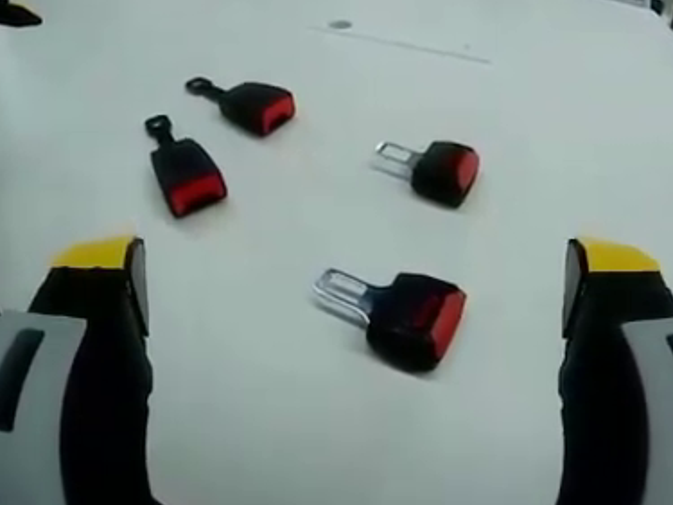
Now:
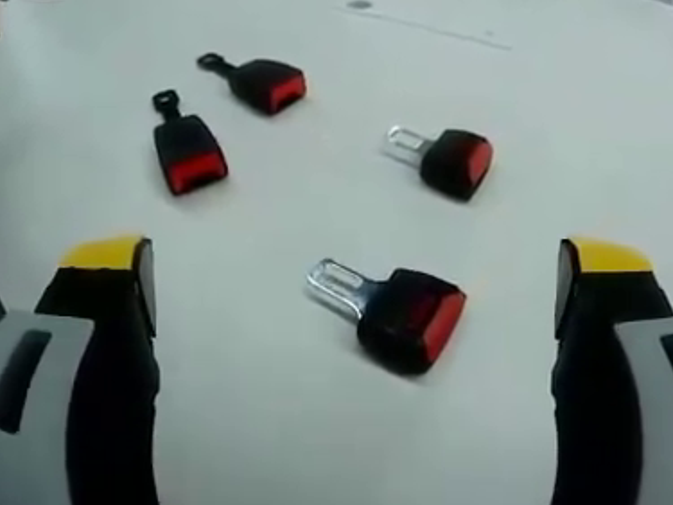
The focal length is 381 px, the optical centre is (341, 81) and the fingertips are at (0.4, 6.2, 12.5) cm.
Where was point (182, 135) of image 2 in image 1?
[179, 159]
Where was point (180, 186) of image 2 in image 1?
[181, 208]
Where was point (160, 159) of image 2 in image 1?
[160, 182]
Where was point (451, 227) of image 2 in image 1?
[444, 233]
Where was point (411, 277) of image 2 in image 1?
[414, 280]
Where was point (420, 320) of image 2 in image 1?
[425, 319]
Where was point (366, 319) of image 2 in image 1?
[374, 323]
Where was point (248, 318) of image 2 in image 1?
[258, 330]
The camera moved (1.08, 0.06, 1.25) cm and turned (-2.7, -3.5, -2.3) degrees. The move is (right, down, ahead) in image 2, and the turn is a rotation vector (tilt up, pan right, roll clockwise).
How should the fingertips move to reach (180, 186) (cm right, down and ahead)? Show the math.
Match in image 1: (181, 208)
Lens distortion: too large to triangulate
Depth by eye ~ 26.4 cm
Right of the camera ~ -12.3 cm
Down from the camera ~ 7.9 cm
From the fingertips = (right, down, depth) - fingertips = (-12.3, 7.9, 26.4) - (0.4, 6.2, 12.5) = (-12.7, 1.7, 13.9) cm
Would closing now pinch that exact spot? no
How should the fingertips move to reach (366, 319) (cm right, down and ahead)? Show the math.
Match in image 1: (374, 323)
Lens distortion: large, but it has little effect on this depth
Without the rotation = (374, 323) rotated by (2.7, 3.5, 2.3) degrees = (387, 301)
Disparity in x = 387 - 366 = 21 px
Pixels from centre = 387 - 341 = 46 px
Depth = (focal length * move right - pixels from centre * move ahead) / disparity = (381 * 1.08 - 46 * 1.25) / 21 = (411.48 - 57.5) / 21 = 353.98 / 21 = 16.9 cm
Right of the camera ~ 1.3 cm
Down from the camera ~ 12.3 cm
From the fingertips = (right, down, depth) - fingertips = (1.3, 12.3, 16.9) - (0.4, 6.2, 12.5) = (0.9, 6.1, 4.4) cm
Would closing now pinch that exact spot? no
